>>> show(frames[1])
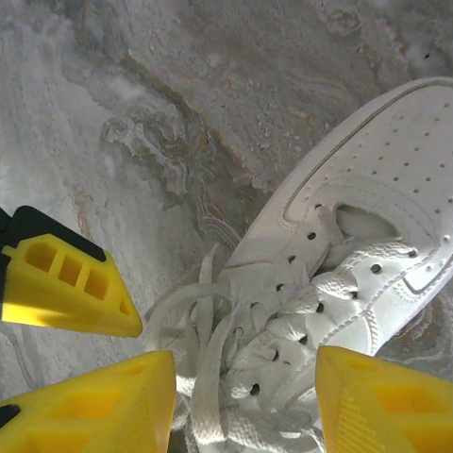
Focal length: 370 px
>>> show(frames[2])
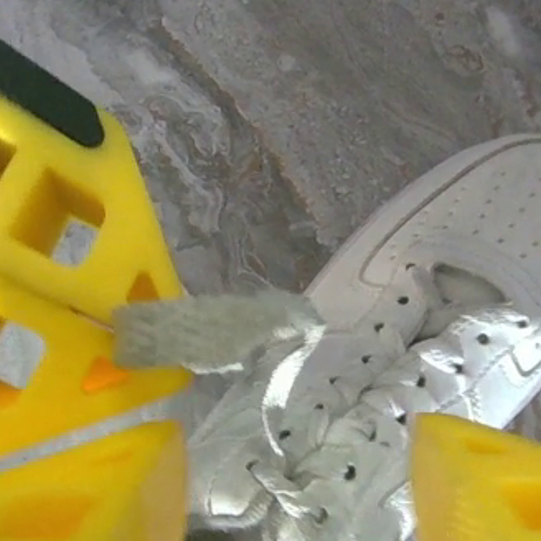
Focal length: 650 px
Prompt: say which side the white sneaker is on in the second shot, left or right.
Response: right

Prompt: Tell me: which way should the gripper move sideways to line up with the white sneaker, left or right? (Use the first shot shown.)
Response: right

